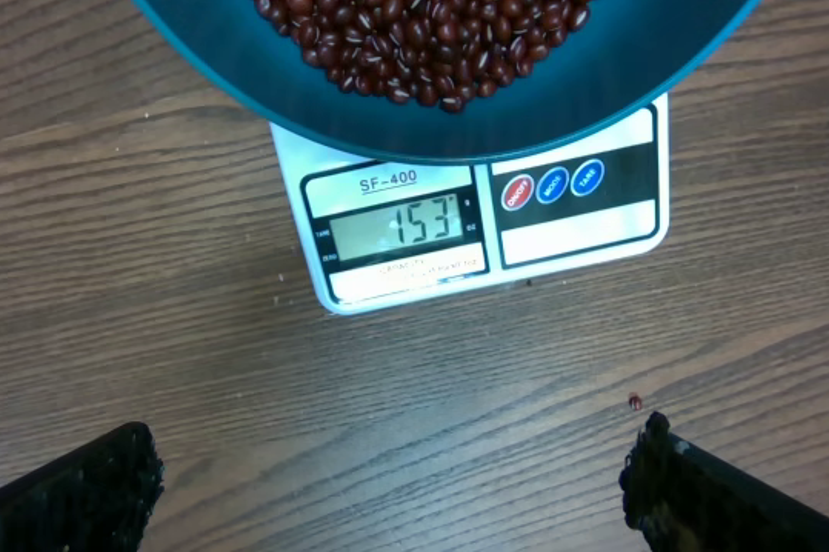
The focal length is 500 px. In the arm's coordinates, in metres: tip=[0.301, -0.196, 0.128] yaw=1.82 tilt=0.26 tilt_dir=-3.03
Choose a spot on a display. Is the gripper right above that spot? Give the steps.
Display: pixel (420, 222)
Going straight down, the gripper lands at: (391, 298)
Offset right in the picture ≈ 0.012 m
Offset up in the picture ≈ 0.033 m
Picture right, in the arm's axes = (cos(yaw), sin(yaw)) = (cos(1.82), sin(1.82)) = (-0.247, 0.969)
Picture up, in the arm's axes = (-sin(yaw), cos(yaw)) = (-0.969, -0.247)
Move = offset right * picture right + offset up * picture up = 0.012 * (-0.247, 0.969) + 0.033 * (-0.969, -0.247) = (-0.035, 0.003) m
Goal = tip + move = (0.301, -0.196) + (-0.035, 0.003) = (0.266, -0.193) m
Distance to move = sqrt((-0.035)^2 + 0.003^2) = 0.035 m
Lined up (within 0.02 m)? 0.035 >= 0.02, so no
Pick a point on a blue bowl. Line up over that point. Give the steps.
Blue bowl: pixel (649, 37)
Going straight down, the gripper lands at: (391, 298)
Offset right in the picture ≈ 0.069 m
Offset up in the picture ≈ 0.090 m
Picture right, in the arm's axes = (cos(yaw), sin(yaw)) = (cos(1.82), sin(1.82)) = (-0.247, 0.969)
Picture up, in the arm's axes = (-sin(yaw), cos(yaw)) = (-0.969, -0.247)
Move = offset right * picture right + offset up * picture up = 0.069 * (-0.247, 0.969) + 0.090 * (-0.969, -0.247) = (-0.104, 0.045) m
Goal = tip + move = (0.301, -0.196) + (-0.104, 0.045) = (0.197, -0.151) m
Distance to move = sqrt((-0.104)^2 + 0.045^2) = 0.113 m
Lined up before the move (within 0.02 m)? 0.113 >= 0.02, so no
